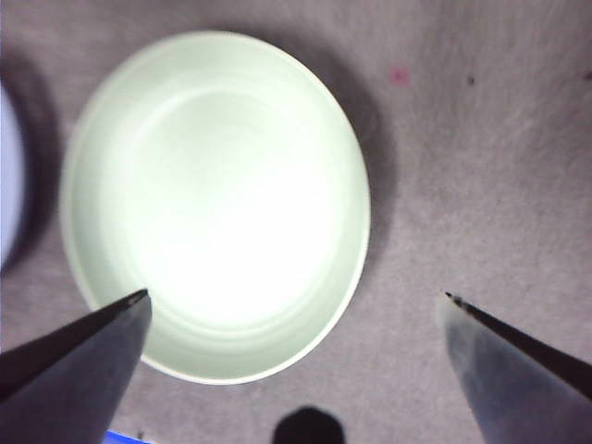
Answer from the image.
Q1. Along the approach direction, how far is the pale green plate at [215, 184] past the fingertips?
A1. Approximately 137 millimeters.

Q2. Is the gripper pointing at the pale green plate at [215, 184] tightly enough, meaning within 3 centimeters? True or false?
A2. false

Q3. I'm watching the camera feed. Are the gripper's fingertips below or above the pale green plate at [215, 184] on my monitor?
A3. Below.

